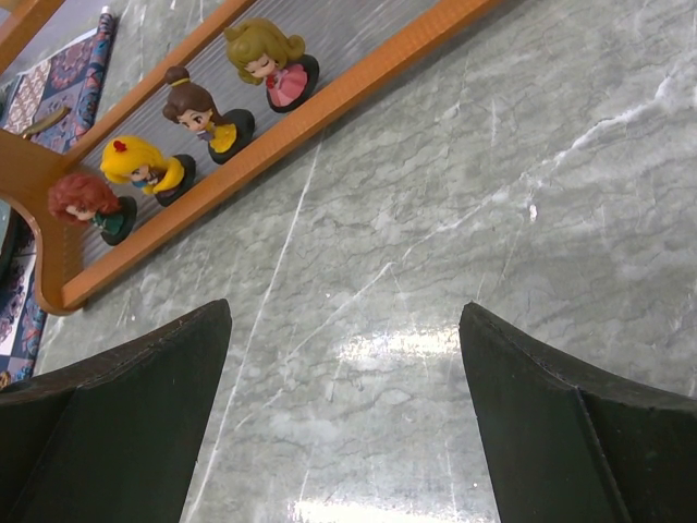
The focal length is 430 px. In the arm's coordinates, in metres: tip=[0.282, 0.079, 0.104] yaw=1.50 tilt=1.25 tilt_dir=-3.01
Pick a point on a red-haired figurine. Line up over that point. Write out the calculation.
Red-haired figurine: at (81, 198)
Where the gripper would land: (442, 343)
Error right in the picture: about -0.261 m
Error up in the picture: about 0.119 m
Picture right, in the arm's axes = (cos(yaw), sin(yaw)) = (cos(1.50), sin(1.50)) = (0.071, 0.997)
Picture up, in the arm's axes = (-sin(yaw), cos(yaw)) = (-0.997, 0.071)
Move = error right * picture right + error up * picture up = -0.261 * (0.071, 0.997) + 0.119 * (-0.997, 0.071) = (-0.137, -0.252) m
Target = tip + move = (0.282, 0.079) + (-0.137, -0.252) = (0.145, -0.173) m
Length of the move = sqrt((-0.137)^2 + (-0.252)^2) = 0.287 m
Lined up before moving (within 0.02 m)? 0.287 >= 0.02, so no
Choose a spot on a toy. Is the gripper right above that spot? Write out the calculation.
Toy: at (272, 59)
Where the gripper would land: (442, 343)
Error right in the picture: about -0.081 m
Error up in the picture: about 0.179 m
Picture right, in the arm's axes = (cos(yaw), sin(yaw)) = (cos(1.50), sin(1.50)) = (0.071, 0.997)
Picture up, in the arm's axes = (-sin(yaw), cos(yaw)) = (-0.997, 0.071)
Move = error right * picture right + error up * picture up = -0.081 * (0.071, 0.997) + 0.179 * (-0.997, 0.071) = (-0.184, -0.068) m
Target = tip + move = (0.282, 0.079) + (-0.184, -0.068) = (0.098, 0.011) m
Length of the move = sqrt((-0.184)^2 + (-0.068)^2) = 0.196 m
Lined up (within 0.02 m)? 0.196 >= 0.02, so no
